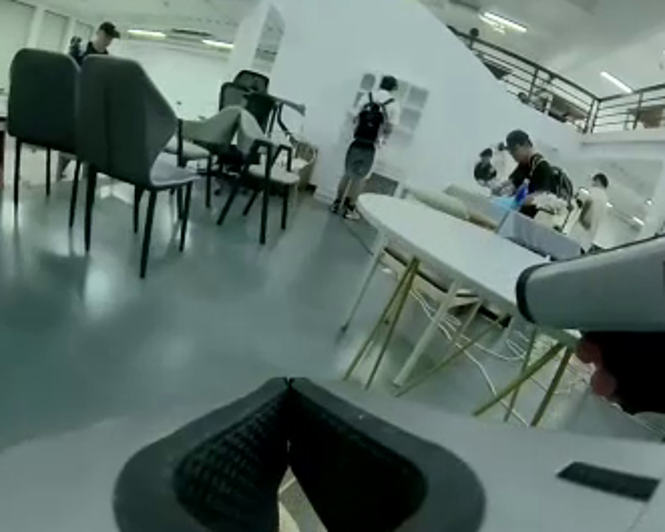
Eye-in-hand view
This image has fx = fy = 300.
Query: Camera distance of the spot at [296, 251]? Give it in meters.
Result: 2.138 meters
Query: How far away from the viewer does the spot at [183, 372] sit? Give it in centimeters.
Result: 87.2 centimeters
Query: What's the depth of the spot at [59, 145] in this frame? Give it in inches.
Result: 38.7 inches
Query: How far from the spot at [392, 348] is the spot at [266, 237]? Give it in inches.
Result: 47.2 inches
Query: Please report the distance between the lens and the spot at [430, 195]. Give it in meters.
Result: 1.041 meters
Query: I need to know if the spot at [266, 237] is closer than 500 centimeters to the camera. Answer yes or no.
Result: Yes
